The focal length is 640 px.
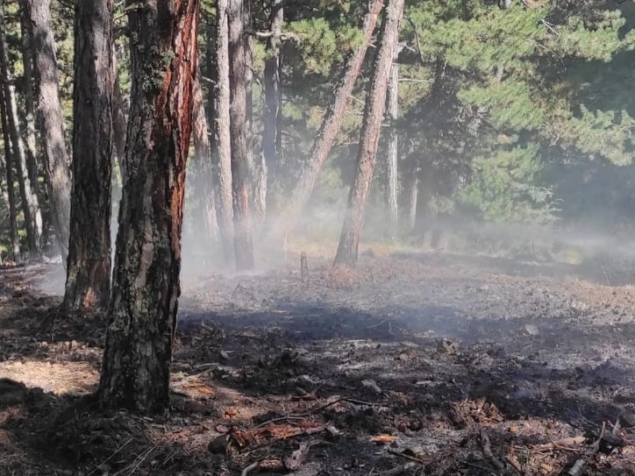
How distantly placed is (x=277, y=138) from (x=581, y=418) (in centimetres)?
2159

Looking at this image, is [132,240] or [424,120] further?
[424,120]

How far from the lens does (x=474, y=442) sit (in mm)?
5129

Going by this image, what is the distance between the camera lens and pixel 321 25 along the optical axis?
1780 cm

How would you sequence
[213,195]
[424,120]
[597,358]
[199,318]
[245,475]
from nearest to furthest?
[245,475], [597,358], [199,318], [213,195], [424,120]

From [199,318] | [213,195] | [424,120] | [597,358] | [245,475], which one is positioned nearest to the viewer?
[245,475]

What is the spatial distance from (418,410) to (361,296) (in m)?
7.73

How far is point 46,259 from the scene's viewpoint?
17.7m

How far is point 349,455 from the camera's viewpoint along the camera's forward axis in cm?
485

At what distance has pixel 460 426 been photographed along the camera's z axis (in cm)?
554

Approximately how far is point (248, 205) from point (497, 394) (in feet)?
37.4

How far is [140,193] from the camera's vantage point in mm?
4977

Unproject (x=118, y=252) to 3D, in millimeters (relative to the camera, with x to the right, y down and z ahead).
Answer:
(-1599, 120, 5117)

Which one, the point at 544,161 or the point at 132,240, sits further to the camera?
the point at 544,161

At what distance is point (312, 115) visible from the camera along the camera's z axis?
101 ft

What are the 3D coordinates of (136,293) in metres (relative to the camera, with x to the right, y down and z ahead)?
(-1.44, 0.44, 5.04)

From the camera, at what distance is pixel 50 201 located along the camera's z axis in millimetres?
11852

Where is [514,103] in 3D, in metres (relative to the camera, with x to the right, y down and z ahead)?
(7.14, -4.87, 23.05)

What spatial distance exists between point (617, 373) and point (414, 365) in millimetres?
2328

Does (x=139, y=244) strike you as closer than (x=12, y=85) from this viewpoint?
Yes

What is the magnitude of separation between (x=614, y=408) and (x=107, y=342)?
15.3 ft

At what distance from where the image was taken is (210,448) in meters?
4.78

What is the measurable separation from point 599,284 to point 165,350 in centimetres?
1386
